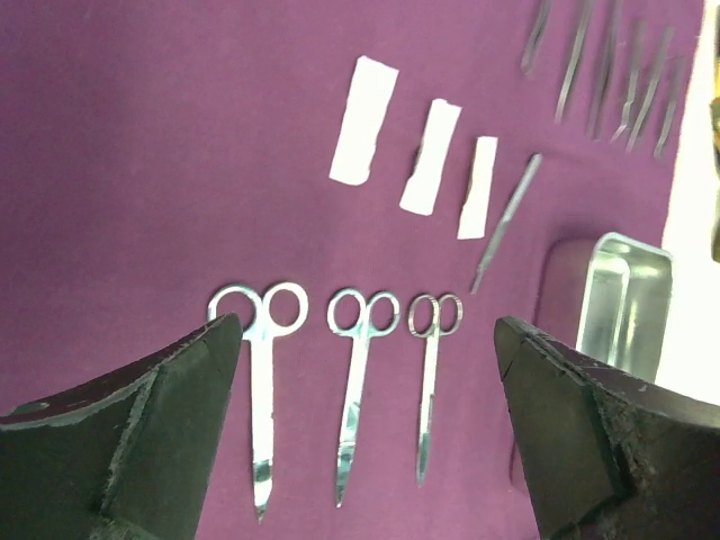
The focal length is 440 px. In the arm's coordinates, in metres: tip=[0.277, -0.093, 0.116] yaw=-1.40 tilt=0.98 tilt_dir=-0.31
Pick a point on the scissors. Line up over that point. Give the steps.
Scissors: pixel (263, 329)
Spot straight below the gripper: (264, 300)
Offset right in the picture ≈ -0.001 m
Offset up in the picture ≈ -0.015 m
Picture right, in the arm's axes = (cos(yaw), sin(yaw)) = (cos(-1.40), sin(-1.40)) = (0.170, -0.985)
Picture up, in the arm's axes = (-sin(yaw), cos(yaw)) = (0.985, 0.170)
Move = offset right × picture right + offset up × picture up = -0.001 × (0.170, -0.985) + (-0.015) × (0.985, 0.170) = (-0.015, -0.002) m
New position = tip + move = (0.277, -0.093) + (-0.015, -0.002) = (0.262, -0.095) m
Length of the move = √((-0.015)² + (-0.002)²) = 0.015 m
Lined up already (within 0.02 m)? 0.015 < 0.02, so yes
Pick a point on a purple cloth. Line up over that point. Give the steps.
Purple cloth: pixel (171, 126)
Spot straight below the gripper: (264, 300)
Offset right in the picture ≈ -0.046 m
Offset up in the picture ≈ 0.083 m
Picture right, in the arm's axes = (cos(yaw), sin(yaw)) = (cos(-1.40), sin(-1.40)) = (0.170, -0.985)
Picture up, in the arm's axes = (-sin(yaw), cos(yaw)) = (0.985, 0.170)
Move = offset right × picture right + offset up × picture up = -0.046 × (0.170, -0.985) + 0.083 × (0.985, 0.170) = (0.074, 0.059) m
New position = tip + move = (0.277, -0.093) + (0.074, 0.059) = (0.351, -0.034) m
Length of the move = √(0.074² + 0.059²) = 0.095 m
Lined up already (within 0.02 m)? 0.095 ≥ 0.02, so no
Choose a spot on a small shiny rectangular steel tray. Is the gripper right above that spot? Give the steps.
Small shiny rectangular steel tray: pixel (609, 286)
Spot straight below the gripper: (264, 300)
Offset right in the picture ≈ 0.356 m
Offset up in the picture ≈ -0.011 m (measured in the arm's xy plane; from this camera angle, the point appears above the landing spot)
Picture right, in the arm's axes = (cos(yaw), sin(yaw)) = (cos(-1.40), sin(-1.40)) = (0.170, -0.985)
Picture up, in the arm's axes = (-sin(yaw), cos(yaw)) = (0.985, 0.170)
Move = offset right × picture right + offset up × picture up = 0.356 × (0.170, -0.985) + (-0.011) × (0.985, 0.170) = (0.050, -0.353) m
New position = tip + move = (0.277, -0.093) + (0.050, -0.353) = (0.327, -0.446) m
Length of the move = √(0.050² + (-0.353)²) = 0.357 m
Lined up (within 0.02 m)? 0.357 ≥ 0.02, so no
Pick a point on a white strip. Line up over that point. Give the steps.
White strip: pixel (374, 79)
Spot straight below the gripper: (264, 300)
Offset right in the picture ≈ 0.064 m
Offset up in the picture ≈ 0.125 m
Picture right, in the arm's axes = (cos(yaw), sin(yaw)) = (cos(-1.40), sin(-1.40)) = (0.170, -0.985)
Picture up, in the arm's axes = (-sin(yaw), cos(yaw)) = (0.985, 0.170)
Move = offset right × picture right + offset up × picture up = 0.064 × (0.170, -0.985) + 0.125 × (0.985, 0.170) = (0.134, -0.042) m
New position = tip + move = (0.277, -0.093) + (0.134, -0.042) = (0.411, -0.135) m
Length of the move = √(0.134² + (-0.042)²) = 0.140 m
Lined up already (within 0.02 m)? 0.140 ≥ 0.02, so no
